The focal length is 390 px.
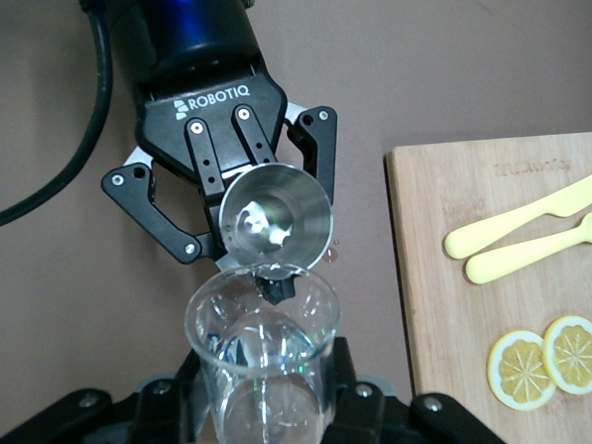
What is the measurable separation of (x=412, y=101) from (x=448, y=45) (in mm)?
64

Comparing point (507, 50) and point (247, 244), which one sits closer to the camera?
point (247, 244)

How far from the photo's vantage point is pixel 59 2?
0.959 ft

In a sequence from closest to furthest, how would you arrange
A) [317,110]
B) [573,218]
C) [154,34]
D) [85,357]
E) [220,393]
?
[220,393]
[154,34]
[317,110]
[85,357]
[573,218]

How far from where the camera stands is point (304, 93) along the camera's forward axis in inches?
12.15

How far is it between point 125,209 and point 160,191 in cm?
12.2

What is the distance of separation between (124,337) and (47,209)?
0.109 meters

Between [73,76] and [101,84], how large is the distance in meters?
0.133

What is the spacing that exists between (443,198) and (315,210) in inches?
6.53

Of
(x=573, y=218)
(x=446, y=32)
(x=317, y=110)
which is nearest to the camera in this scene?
(x=317, y=110)

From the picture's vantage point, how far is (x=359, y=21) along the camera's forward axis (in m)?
0.319

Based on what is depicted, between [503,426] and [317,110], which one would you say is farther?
[503,426]

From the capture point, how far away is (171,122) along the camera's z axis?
169 millimetres

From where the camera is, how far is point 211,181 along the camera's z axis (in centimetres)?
16.8

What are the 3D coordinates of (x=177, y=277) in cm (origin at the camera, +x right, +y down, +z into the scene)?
(-8.8, 4.1, 28.6)

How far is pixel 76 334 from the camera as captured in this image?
0.275 metres

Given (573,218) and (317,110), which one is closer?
(317,110)

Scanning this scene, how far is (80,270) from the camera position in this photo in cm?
27.9

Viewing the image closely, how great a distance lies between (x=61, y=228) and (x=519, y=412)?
1.209ft

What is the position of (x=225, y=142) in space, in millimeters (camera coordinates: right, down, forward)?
(-31, -36, 171)

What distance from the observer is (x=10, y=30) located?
0.287 m

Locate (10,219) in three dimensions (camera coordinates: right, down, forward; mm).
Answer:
(-192, -2, 258)

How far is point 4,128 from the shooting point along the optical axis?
0.920ft
